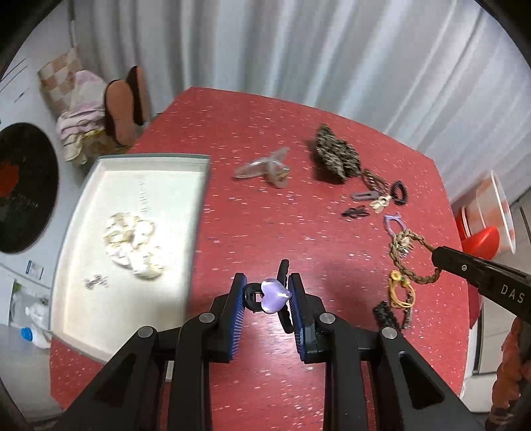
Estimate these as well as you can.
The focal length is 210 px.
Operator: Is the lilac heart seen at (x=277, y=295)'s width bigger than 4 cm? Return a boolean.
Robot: False
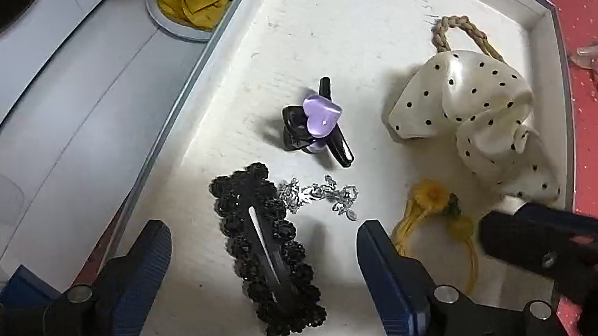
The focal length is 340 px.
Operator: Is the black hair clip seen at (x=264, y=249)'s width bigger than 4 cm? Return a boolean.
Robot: False
